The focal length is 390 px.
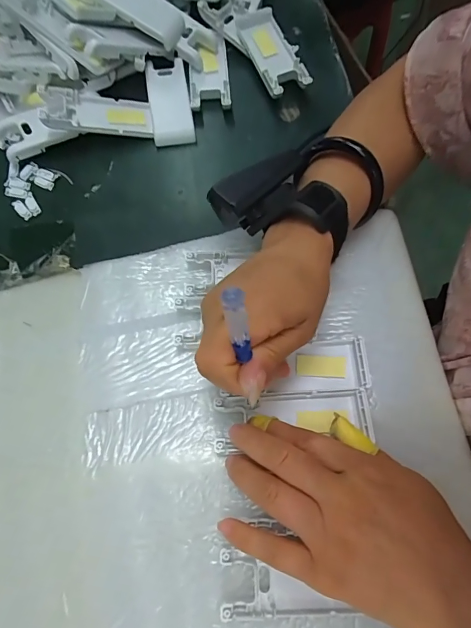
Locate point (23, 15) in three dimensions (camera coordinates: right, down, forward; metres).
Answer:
(-0.184, -0.257, 0.362)

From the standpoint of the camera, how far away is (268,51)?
405 millimetres

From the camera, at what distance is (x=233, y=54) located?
42.3 centimetres

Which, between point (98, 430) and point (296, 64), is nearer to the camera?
point (98, 430)

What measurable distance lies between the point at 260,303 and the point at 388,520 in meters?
0.132

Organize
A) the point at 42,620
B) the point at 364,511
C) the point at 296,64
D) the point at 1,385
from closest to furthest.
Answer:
1. the point at 364,511
2. the point at 42,620
3. the point at 1,385
4. the point at 296,64

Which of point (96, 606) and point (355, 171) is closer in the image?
point (96, 606)

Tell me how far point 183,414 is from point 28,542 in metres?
0.125

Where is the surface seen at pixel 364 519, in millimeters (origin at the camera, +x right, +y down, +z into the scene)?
(68, 108, 196)

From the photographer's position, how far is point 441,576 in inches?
7.06

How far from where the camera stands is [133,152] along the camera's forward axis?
382 millimetres

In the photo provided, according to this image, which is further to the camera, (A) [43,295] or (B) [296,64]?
(B) [296,64]

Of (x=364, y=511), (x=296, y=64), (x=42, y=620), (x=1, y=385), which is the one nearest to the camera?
(x=364, y=511)

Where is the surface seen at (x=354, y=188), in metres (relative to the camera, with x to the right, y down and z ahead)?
(0.087, -0.090, 0.291)

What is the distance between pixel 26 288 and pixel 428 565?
1.076ft

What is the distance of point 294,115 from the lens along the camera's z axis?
391mm

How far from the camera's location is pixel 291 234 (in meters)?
0.264

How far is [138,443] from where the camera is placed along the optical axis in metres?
0.268

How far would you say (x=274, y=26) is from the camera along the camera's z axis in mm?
417

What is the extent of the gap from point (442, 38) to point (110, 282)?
11.58 inches

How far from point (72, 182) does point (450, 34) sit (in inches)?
12.47

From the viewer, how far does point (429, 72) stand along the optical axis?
0.285 meters

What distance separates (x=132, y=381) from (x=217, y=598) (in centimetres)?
15.3
